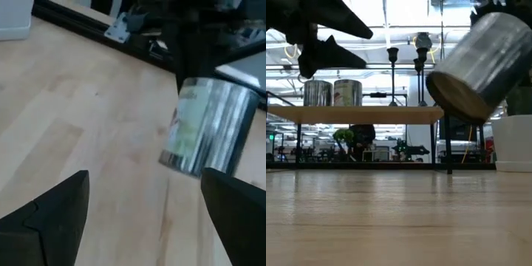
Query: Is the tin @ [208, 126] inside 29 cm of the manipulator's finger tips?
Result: Yep
